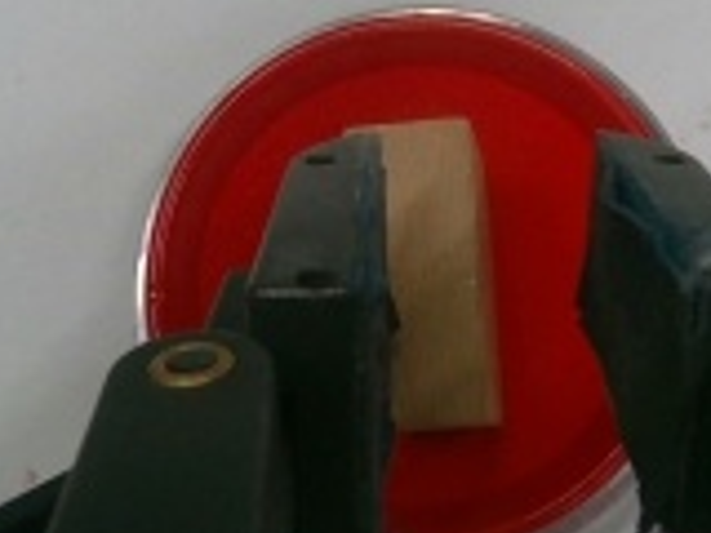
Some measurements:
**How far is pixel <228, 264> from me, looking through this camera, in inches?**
5.5 inches

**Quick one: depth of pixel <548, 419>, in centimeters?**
12.8 centimeters

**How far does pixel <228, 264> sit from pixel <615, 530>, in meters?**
0.067 meters

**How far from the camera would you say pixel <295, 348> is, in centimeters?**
7.9 centimeters

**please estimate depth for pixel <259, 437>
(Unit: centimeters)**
6.8 centimeters

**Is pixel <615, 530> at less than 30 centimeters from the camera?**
yes

